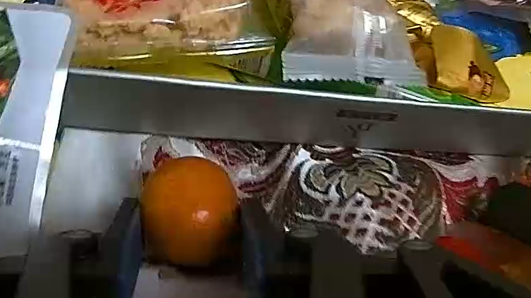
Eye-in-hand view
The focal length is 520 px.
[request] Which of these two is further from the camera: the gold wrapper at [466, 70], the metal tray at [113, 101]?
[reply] The gold wrapper is the farther one.
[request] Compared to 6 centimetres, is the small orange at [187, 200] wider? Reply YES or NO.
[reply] NO.
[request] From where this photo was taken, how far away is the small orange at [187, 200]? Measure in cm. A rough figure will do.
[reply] About 14 centimetres.
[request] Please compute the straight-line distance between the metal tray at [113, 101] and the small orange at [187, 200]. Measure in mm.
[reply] Just about 53 millimetres.
